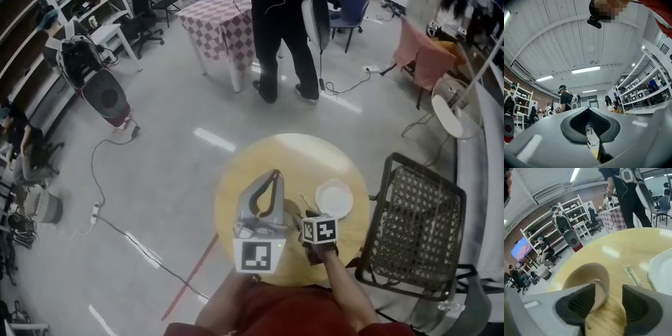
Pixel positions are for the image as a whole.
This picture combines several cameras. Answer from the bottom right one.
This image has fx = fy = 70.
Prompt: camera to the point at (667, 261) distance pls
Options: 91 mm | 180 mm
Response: 91 mm

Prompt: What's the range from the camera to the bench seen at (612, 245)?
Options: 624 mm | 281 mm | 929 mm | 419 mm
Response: 281 mm

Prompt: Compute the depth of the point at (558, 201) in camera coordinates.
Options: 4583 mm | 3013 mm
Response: 3013 mm

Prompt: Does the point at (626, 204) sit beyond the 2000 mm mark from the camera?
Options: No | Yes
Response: No

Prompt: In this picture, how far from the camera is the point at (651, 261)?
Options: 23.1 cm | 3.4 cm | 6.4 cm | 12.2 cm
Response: 12.2 cm

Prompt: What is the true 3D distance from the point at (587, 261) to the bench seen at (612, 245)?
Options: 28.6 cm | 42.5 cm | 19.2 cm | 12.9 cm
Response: 12.9 cm

